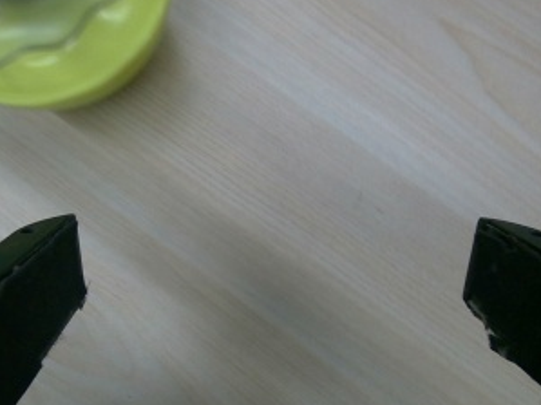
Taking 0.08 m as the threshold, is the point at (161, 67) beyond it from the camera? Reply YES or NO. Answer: YES
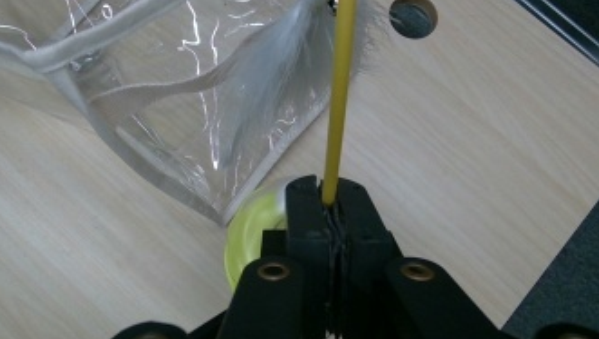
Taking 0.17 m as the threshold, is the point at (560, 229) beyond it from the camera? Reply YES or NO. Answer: YES
